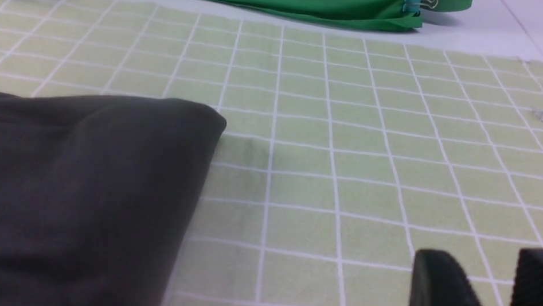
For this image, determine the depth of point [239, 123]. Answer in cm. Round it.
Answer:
Depth: 45 centimetres.
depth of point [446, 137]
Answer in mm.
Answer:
It's about 468 millimetres away.
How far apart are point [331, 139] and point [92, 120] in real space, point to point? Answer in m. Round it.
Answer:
About 0.19 metres, straight-line.
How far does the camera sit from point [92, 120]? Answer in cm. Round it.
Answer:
Around 36 centimetres.
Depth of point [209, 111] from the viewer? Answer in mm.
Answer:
Close to 402 millimetres.
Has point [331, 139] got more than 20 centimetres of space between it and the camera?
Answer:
Yes.
